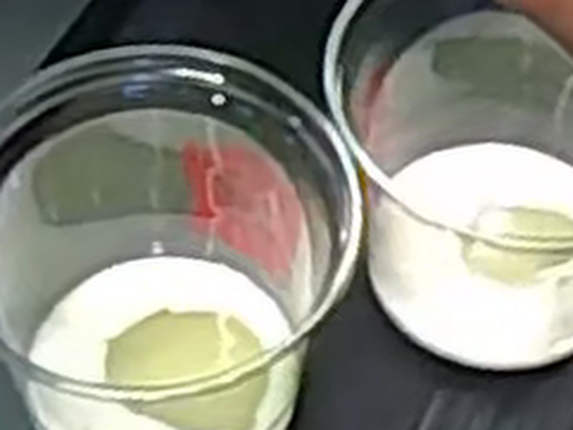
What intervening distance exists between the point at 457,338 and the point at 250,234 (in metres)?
0.061

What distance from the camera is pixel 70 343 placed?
43.6 cm

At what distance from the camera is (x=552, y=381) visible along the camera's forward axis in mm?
445

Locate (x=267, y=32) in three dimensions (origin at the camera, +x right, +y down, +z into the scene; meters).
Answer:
(-0.006, -0.063, 0.559)

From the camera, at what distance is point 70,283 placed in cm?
44.6

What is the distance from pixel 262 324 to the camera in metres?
0.435

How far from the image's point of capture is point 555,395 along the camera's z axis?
444mm

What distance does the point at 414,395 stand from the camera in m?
0.440

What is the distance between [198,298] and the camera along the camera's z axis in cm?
44.3

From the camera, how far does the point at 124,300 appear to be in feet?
1.452

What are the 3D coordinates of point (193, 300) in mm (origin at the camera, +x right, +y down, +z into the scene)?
(-25, 23, 443)

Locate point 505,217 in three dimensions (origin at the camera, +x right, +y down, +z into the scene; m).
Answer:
(0.061, 0.000, 0.463)

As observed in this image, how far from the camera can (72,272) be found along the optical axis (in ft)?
1.466
